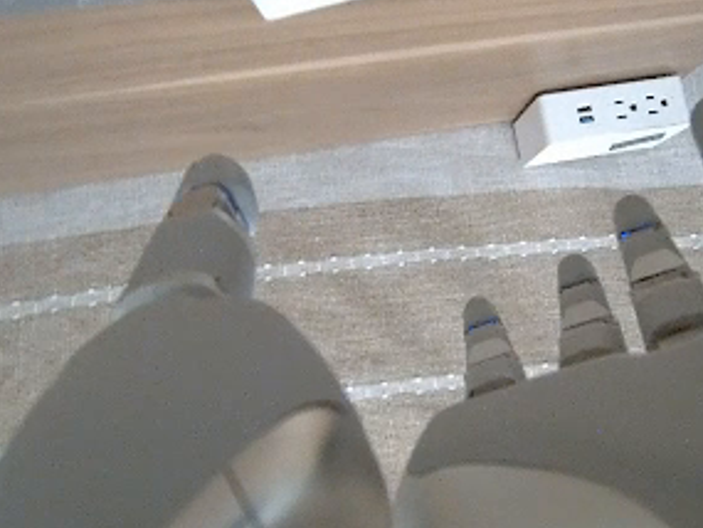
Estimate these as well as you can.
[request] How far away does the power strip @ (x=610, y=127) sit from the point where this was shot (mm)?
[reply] 404
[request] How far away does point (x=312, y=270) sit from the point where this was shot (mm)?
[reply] 479
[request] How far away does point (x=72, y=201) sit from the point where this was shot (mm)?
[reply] 490
